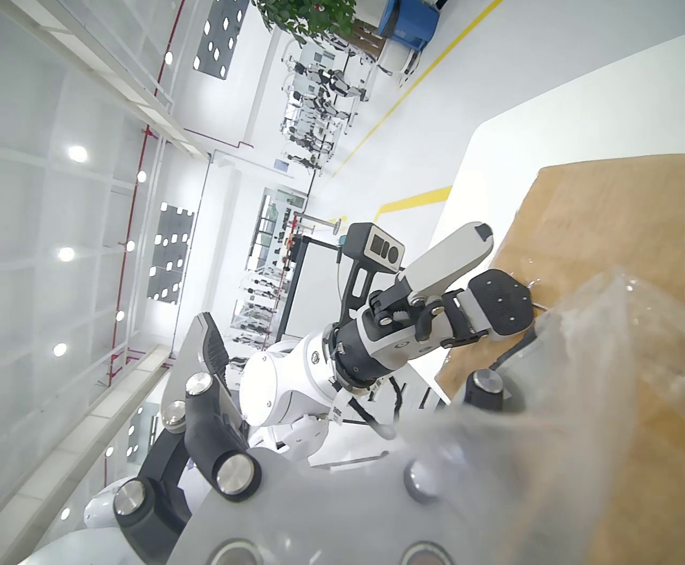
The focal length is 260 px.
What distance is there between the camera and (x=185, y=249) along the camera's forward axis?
5.625m

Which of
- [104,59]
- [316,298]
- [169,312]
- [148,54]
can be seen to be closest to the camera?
[316,298]

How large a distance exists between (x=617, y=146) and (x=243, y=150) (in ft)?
20.262

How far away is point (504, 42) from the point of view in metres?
1.578

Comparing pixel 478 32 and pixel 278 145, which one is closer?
pixel 478 32

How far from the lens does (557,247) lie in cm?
19.3

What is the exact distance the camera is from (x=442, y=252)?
0.458ft

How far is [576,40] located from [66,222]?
234.08 inches

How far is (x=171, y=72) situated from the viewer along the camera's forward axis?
4743 millimetres

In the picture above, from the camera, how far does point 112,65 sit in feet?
10.423

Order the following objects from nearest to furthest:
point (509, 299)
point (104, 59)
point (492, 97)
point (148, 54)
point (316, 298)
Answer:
point (509, 299) → point (316, 298) → point (492, 97) → point (104, 59) → point (148, 54)

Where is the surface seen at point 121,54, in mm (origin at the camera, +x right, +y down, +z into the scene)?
(-3443, -3521, 3647)

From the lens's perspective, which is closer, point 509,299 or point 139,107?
point 509,299

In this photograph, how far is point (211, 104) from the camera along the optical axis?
5.116 meters

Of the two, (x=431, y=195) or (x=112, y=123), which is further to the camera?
(x=112, y=123)

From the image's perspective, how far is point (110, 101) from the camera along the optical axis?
3.908m

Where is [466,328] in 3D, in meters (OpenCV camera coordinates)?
(0.100, 0.039, 0.216)

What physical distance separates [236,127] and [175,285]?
3.659 m

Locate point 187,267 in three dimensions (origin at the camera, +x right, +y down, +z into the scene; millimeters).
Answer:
(-3447, -299, 5701)

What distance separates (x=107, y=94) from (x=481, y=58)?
530.1 cm

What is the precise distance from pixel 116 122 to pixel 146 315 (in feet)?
12.708

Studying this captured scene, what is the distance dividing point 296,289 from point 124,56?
559.8 cm

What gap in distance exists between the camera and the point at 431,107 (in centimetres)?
236.6
